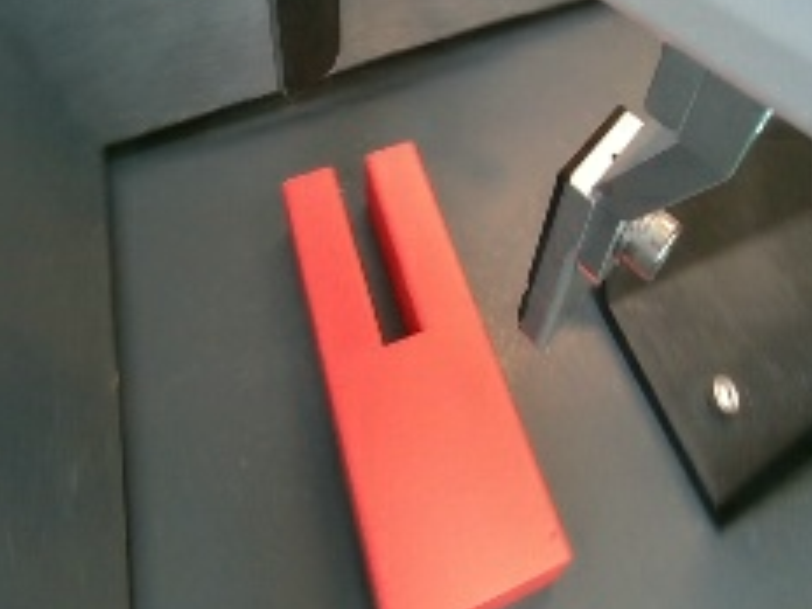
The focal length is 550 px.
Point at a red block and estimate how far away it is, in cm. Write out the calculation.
Pixel: (456, 516)
Edges: (336, 420), (500, 369)
Size in the image = sqrt((500 - 336)**2 + (420 - 369)**2) = 172 px
Actual size ~ 6.2 cm
Distance from the camera = focal length * actual size / size in the image = 550 * 6.2 / 172 = 19.8 cm
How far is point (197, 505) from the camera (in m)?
0.207
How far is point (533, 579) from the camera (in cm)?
17.4
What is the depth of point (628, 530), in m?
0.203
